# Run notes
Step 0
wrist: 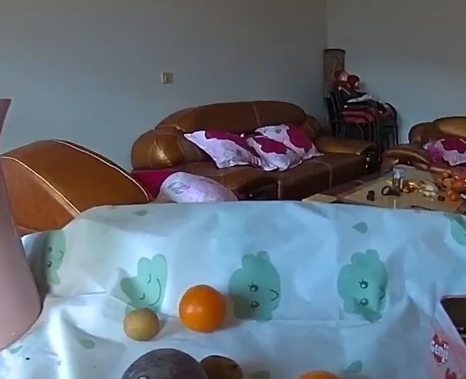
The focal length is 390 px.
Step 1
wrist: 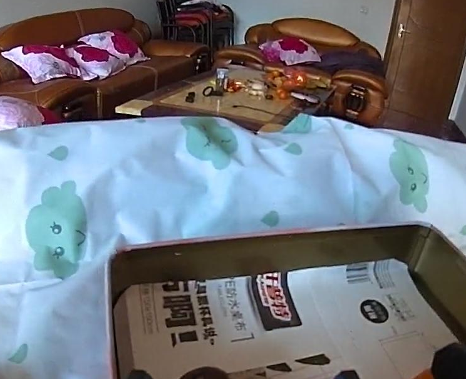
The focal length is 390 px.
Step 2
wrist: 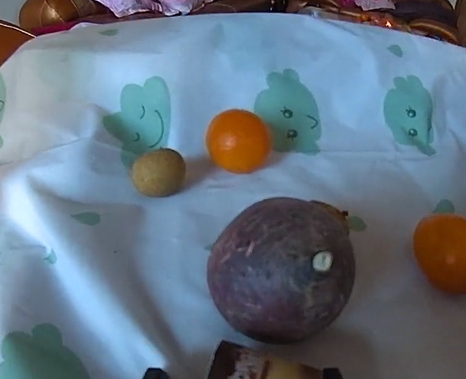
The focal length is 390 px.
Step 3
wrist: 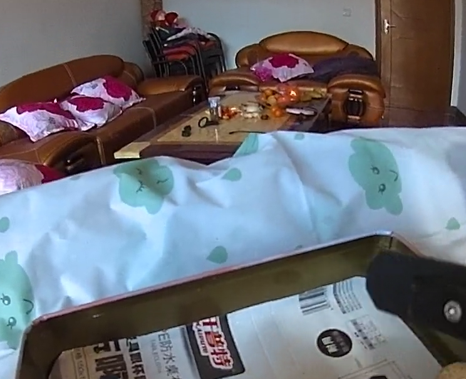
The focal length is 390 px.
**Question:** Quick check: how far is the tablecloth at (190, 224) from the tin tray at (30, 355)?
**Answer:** approximately 13.1cm

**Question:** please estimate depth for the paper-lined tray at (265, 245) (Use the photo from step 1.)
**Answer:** approximately 20.3cm

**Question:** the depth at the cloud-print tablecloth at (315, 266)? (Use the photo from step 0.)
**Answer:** approximately 31.7cm

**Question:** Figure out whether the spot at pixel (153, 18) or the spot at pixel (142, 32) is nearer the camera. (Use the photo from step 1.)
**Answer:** the spot at pixel (142, 32)

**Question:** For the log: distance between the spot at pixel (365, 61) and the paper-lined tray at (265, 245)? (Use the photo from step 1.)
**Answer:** approximately 367.0cm

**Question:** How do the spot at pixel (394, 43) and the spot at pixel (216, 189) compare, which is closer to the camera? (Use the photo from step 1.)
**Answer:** the spot at pixel (216, 189)

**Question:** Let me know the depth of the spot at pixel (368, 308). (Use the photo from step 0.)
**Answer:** approximately 28.9cm

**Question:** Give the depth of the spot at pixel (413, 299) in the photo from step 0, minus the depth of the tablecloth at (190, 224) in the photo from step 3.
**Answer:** 4.5cm

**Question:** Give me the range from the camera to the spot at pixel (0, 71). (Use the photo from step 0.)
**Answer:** approximately 192.5cm

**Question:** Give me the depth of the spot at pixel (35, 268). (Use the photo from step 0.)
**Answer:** approximately 36.0cm

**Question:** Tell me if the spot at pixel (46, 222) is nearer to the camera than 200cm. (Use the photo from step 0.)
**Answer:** yes

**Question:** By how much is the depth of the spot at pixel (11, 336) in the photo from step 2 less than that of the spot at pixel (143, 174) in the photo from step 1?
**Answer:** 13.5cm

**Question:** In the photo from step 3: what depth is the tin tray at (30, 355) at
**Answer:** approximately 14.7cm

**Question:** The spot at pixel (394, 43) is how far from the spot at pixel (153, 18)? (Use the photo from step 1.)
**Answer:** approximately 266.8cm

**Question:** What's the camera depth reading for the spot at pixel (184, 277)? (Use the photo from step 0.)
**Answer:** approximately 32.1cm

